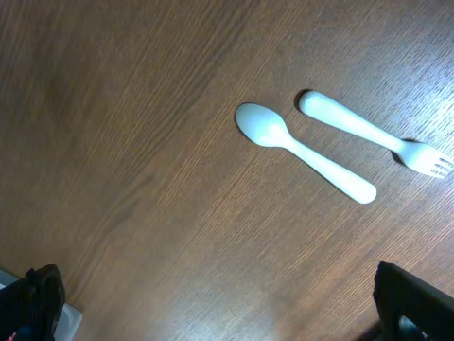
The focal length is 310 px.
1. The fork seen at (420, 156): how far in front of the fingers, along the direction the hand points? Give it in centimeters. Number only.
18.7
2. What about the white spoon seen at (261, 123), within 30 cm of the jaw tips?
Yes
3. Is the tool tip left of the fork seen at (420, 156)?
Yes
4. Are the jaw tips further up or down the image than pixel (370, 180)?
Down
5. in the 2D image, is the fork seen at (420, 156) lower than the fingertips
No
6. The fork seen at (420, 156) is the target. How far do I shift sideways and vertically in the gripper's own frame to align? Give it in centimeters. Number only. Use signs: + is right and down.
18.9, 3.3
